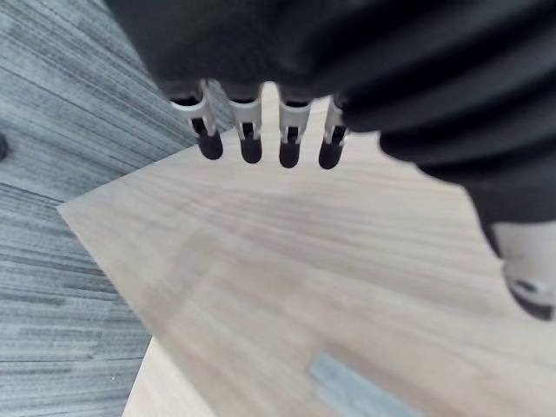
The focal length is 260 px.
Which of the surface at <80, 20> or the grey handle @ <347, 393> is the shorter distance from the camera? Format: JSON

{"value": "grey handle @ <347, 393>"}

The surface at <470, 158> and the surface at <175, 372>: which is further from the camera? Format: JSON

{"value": "surface at <175, 372>"}

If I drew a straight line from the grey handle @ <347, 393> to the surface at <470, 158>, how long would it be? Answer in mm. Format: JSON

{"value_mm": 100}

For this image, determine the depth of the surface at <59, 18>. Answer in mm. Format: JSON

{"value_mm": 451}

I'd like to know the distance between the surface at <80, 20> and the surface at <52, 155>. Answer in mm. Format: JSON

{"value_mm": 249}

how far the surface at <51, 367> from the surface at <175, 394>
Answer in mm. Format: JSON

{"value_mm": 261}

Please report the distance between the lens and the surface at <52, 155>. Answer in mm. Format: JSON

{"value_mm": 476}

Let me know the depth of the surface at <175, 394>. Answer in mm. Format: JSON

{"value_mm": 510}

